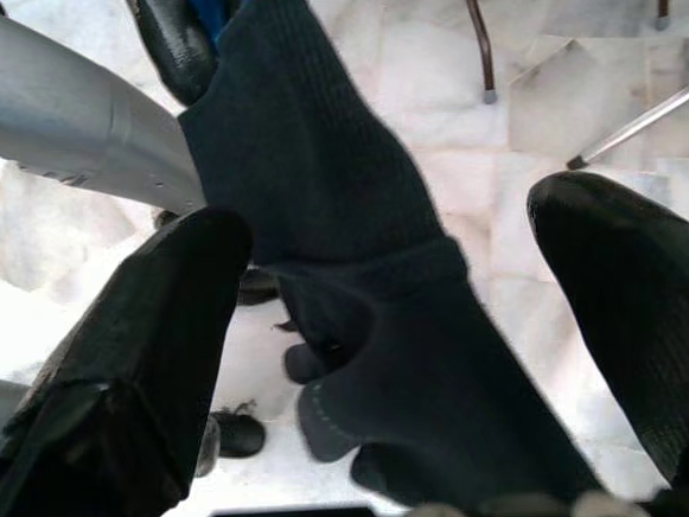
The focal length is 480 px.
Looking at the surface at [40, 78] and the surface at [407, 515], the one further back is the surface at [40, 78].
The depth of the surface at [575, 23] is 40.0 inches.
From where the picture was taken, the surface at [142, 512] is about 2.6 inches away.
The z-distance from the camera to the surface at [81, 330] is 2.5 inches.
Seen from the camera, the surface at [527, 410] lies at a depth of 3.5 inches.
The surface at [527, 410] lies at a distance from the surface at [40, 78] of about 12.9 inches.
